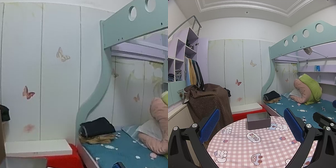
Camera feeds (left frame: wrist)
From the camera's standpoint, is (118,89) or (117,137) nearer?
(117,137)

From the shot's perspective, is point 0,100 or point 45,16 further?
point 45,16

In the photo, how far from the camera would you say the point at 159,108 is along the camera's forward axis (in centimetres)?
153.9

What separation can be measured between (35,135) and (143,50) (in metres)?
1.598

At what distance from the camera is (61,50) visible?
1.755 metres

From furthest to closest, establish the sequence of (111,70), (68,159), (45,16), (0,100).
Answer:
(111,70) → (45,16) → (0,100) → (68,159)

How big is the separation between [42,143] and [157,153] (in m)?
1.130

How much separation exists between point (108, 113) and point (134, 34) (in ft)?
3.214

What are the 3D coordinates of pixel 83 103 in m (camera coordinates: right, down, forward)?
(-0.003, 0.209, 1.833)

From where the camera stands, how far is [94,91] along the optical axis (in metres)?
1.857

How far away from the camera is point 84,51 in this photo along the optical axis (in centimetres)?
182.8

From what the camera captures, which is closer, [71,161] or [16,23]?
[71,161]

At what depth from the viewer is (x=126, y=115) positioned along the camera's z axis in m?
2.001

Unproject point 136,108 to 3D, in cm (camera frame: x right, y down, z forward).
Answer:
(65.6, 26.7, 203.7)

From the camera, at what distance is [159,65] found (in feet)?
7.014

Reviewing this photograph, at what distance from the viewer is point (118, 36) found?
1.515 m

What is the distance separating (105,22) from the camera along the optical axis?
175.4cm

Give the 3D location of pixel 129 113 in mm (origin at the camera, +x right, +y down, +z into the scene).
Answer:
(562, 330, 2012)

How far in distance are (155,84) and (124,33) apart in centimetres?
100.6

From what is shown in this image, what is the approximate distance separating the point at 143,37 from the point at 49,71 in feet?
4.033

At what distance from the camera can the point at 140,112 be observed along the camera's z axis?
2.055 m

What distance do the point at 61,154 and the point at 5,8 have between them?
160.3cm

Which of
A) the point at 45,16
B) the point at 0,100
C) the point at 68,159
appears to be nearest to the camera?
the point at 68,159
